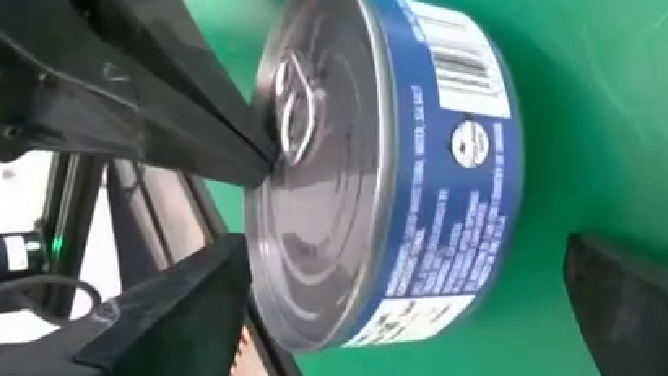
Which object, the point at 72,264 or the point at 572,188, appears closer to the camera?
the point at 572,188

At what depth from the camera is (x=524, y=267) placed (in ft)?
0.42

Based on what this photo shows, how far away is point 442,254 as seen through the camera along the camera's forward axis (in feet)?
0.35

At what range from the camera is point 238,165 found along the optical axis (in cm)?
15.3

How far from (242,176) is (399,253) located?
0.07 meters

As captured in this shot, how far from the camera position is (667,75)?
0.10 meters

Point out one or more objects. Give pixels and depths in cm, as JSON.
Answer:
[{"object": "can", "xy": [389, 158], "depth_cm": 9.9}]

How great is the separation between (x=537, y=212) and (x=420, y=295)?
0.04m

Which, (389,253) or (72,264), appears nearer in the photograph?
(389,253)

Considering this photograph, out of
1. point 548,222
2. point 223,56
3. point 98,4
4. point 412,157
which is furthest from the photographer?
point 223,56

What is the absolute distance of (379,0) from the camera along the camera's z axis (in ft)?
0.36

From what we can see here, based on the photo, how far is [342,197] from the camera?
0.11 metres

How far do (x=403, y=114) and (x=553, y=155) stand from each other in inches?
1.74

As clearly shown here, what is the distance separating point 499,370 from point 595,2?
9.1 centimetres

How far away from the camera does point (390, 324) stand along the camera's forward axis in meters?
0.11

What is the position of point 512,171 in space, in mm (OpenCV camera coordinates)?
(37, -3, 107)

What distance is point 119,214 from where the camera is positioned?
274.2 cm

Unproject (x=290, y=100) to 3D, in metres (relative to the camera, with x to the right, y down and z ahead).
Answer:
(-0.011, -0.024, 0.142)
